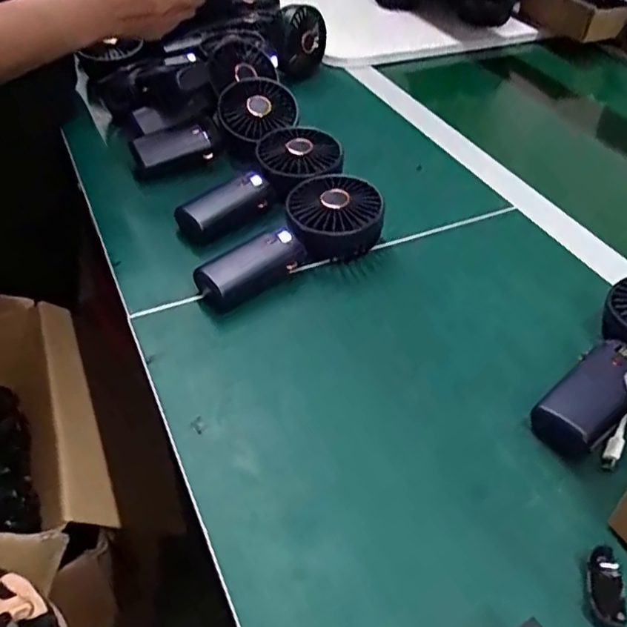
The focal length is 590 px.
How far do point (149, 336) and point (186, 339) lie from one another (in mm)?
32

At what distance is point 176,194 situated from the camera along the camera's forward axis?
25.55 inches

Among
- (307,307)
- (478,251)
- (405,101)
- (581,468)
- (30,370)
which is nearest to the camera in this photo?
(581,468)

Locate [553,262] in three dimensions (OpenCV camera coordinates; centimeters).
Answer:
(22.4, -4.7, 55.6)

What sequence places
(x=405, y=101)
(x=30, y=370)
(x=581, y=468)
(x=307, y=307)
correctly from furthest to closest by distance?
(x=30, y=370) → (x=405, y=101) → (x=307, y=307) → (x=581, y=468)

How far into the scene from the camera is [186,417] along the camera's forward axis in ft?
1.384

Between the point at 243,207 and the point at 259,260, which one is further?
the point at 243,207

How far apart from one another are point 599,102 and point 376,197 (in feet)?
2.290

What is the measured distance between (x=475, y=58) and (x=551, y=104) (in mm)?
155

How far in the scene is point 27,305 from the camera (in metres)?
0.934

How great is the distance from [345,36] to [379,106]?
2.591 feet

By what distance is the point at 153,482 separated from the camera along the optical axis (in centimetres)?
74.5

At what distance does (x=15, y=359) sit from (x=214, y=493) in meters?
0.754

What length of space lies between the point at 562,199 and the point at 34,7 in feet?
3.209

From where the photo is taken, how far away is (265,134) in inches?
26.36

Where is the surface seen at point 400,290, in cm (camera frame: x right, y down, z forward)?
(7.6, -2.0, 51.7)

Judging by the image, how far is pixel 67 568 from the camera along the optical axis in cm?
74.1

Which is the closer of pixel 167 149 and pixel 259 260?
pixel 259 260

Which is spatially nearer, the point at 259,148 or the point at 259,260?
the point at 259,260

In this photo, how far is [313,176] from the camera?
1.947 feet

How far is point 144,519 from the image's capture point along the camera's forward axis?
0.749 metres

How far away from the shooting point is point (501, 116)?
1094 millimetres

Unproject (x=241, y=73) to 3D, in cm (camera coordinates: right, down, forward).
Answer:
(-8.9, -29.7, 73.5)
